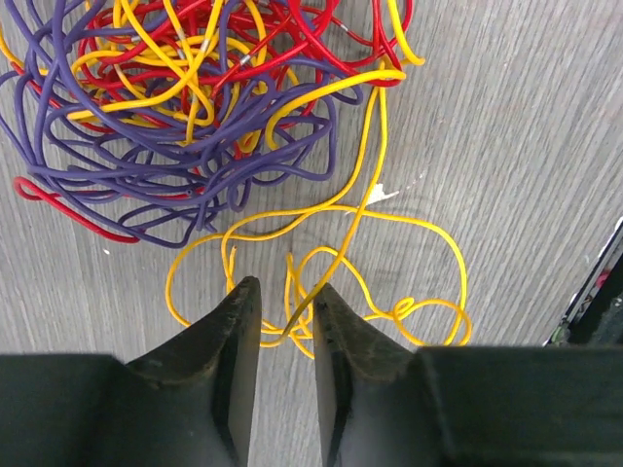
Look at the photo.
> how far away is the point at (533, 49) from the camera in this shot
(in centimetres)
14.4 centimeters
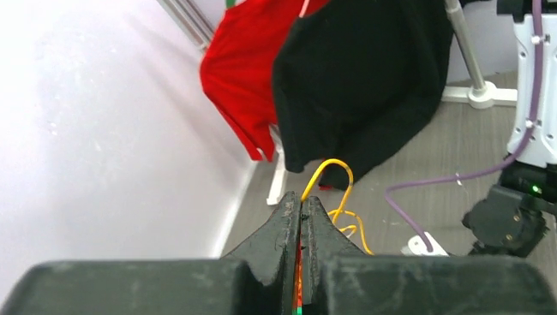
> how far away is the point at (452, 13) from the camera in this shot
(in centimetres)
61.5 centimeters
